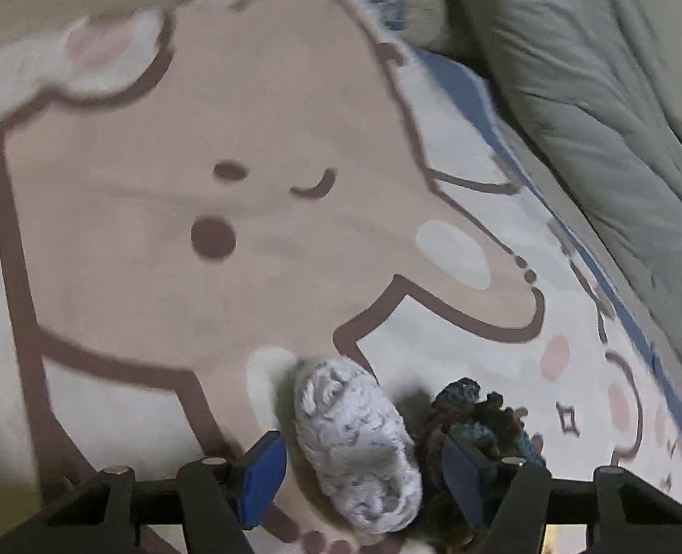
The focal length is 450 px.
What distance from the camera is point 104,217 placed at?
189 millimetres

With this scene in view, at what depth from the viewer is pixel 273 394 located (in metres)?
0.196

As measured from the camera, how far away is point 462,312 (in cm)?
28.7

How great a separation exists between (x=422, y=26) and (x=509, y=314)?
13.57 inches

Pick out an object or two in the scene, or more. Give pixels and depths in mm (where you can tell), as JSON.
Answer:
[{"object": "bear-print blanket", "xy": [187, 188], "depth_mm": 222}, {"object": "dark blue-brown scrunchie", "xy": [478, 428]}]

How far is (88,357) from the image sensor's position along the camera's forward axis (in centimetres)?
16.0

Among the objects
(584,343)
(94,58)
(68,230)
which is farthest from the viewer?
(584,343)

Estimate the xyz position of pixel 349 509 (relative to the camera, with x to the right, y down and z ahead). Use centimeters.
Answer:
(0.3, 9.4, 16.6)

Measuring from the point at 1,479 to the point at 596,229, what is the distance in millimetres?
630

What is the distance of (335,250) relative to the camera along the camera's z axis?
0.258m

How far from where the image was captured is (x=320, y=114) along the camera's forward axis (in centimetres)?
29.9

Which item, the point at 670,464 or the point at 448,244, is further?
the point at 670,464

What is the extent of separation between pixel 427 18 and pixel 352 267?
1.183 ft

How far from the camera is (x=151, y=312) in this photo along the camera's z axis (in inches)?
7.21

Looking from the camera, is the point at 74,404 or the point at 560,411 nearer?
the point at 74,404

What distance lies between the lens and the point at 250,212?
23.8 centimetres

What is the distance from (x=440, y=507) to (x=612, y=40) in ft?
2.266

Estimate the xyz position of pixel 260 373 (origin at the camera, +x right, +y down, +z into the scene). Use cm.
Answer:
(-3.7, 4.3, 19.8)
